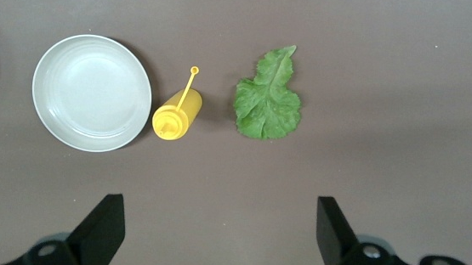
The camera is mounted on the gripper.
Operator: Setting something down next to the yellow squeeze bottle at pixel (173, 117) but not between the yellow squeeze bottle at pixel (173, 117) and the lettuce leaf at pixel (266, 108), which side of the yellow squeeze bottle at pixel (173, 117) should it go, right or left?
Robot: left
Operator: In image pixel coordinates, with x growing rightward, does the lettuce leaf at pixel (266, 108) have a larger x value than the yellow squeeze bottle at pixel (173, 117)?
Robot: yes
